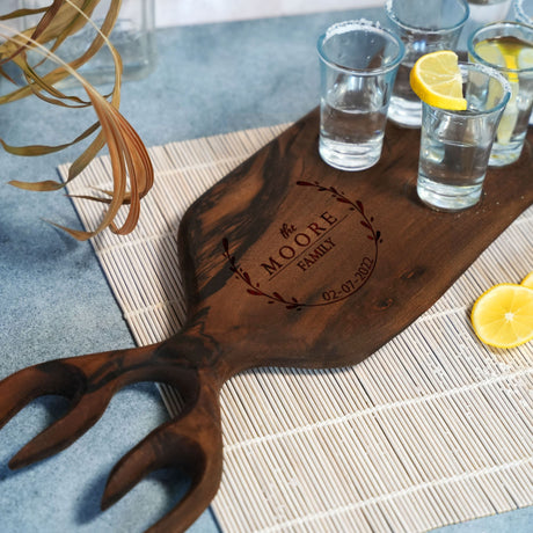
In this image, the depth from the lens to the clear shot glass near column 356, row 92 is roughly 66.5cm.
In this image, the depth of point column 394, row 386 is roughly 61.4cm.
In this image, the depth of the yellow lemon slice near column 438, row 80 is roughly 63.8cm.
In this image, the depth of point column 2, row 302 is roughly 64.5cm.
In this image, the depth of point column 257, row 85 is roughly 81.1cm.
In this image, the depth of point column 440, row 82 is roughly 63.7cm.
